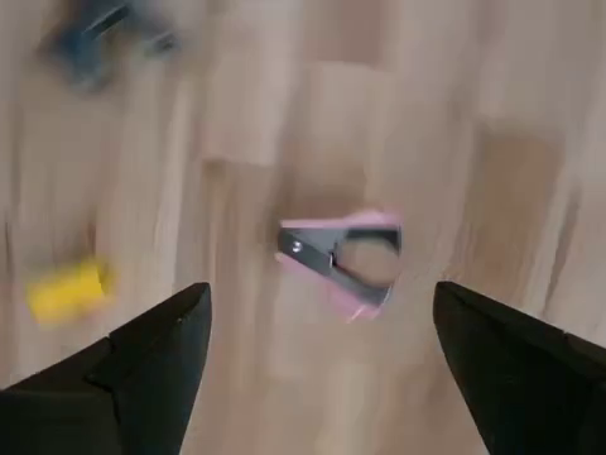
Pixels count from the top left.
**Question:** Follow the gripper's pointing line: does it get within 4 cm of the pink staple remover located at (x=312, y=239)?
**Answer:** Yes.

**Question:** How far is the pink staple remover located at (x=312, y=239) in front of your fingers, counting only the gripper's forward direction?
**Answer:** Approximately 8.9 cm.

